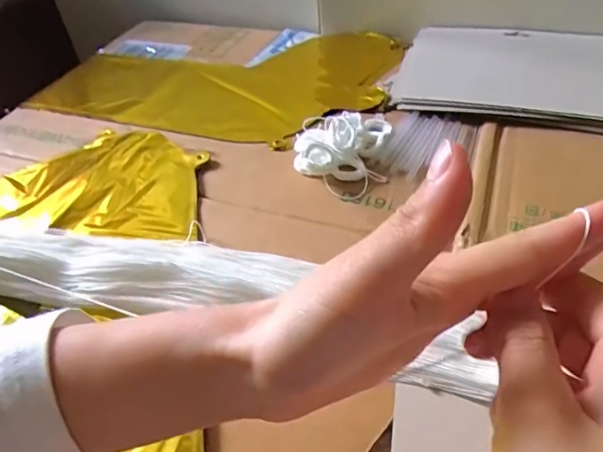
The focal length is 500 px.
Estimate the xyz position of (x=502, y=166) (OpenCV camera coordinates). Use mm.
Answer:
(162, -48, 403)

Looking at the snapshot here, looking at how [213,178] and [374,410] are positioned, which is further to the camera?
[213,178]

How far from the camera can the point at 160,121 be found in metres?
0.51

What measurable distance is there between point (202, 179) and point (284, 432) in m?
0.23

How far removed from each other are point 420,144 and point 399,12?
0.33m

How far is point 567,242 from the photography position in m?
0.15

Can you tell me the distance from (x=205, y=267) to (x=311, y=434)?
0.386 ft

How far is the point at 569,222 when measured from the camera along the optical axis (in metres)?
0.15

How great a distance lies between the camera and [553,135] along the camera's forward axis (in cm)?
43.1

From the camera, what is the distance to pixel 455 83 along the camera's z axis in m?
0.52

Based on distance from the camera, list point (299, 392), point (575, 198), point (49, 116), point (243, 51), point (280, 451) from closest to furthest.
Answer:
point (299, 392) < point (280, 451) < point (575, 198) < point (49, 116) < point (243, 51)

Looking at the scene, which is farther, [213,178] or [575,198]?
[213,178]

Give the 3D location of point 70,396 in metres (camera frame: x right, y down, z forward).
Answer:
(-0.071, 0.052, 0.154)

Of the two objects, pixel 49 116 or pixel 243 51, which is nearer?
pixel 49 116

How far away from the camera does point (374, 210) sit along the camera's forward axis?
0.38m

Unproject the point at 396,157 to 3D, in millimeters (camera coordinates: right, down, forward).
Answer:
(79, -57, 417)

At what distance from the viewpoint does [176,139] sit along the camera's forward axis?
0.46 m

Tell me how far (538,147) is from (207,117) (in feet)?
1.01

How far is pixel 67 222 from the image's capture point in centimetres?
38.0

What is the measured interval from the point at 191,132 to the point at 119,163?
0.277 ft

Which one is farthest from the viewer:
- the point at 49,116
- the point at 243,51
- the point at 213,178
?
the point at 243,51

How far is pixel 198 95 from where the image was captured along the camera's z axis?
0.53m

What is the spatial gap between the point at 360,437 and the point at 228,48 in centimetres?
51.3
